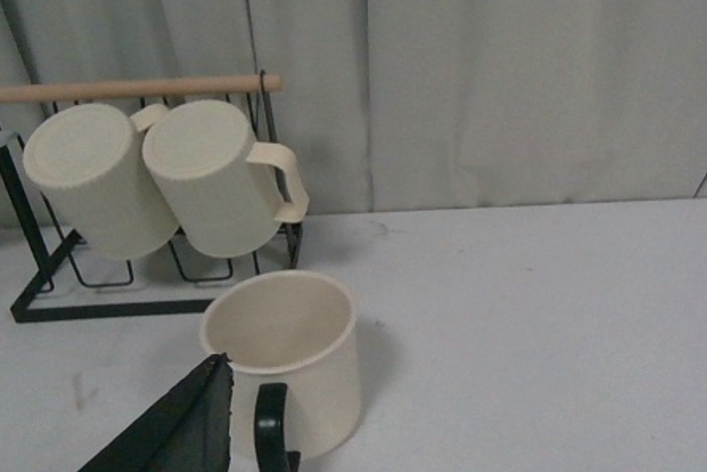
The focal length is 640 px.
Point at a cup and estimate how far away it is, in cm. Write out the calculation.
Location: (282, 326)
Edges: (262, 274), (317, 455)
Span in the image = sqrt((317 - 262)^2 + (455 - 274)^2) = 189 px
True span: about 11.8 cm
Depth = focal length * true span / span in the image = 640 * 11.8 / 189 = 40.0 cm
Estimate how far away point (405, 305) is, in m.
0.523
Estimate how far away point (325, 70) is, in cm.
54.8
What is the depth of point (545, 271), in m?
0.561
